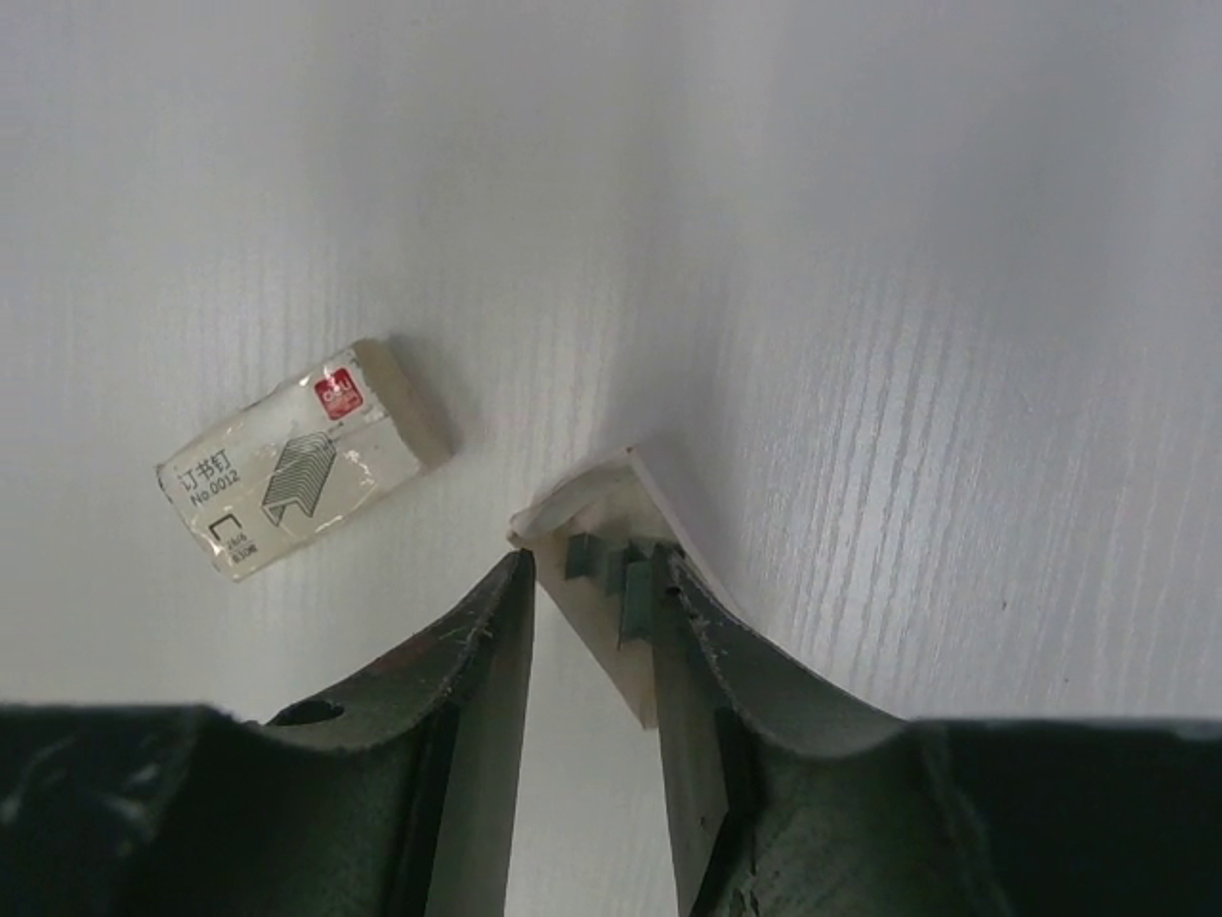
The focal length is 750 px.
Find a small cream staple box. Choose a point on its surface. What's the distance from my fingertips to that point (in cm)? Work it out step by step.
Where the fingertips would meet: pixel (592, 566), depth ≈ 14.9 cm
Small cream staple box: pixel (346, 430), depth ≈ 15.2 cm
Forward = object depth - fingertip depth = 15.2 - 14.9 = 0.3 cm
Right of the fingertips ≈ -5.0 cm
Down from the fingertips ≈ -2.7 cm
Distance = √(forward² + right² + down²) = √(0.3² + (-5.0)² + (-2.7)²) = 5.7 cm
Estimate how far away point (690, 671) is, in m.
0.088
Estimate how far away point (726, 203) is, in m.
0.150
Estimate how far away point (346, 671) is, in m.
0.182
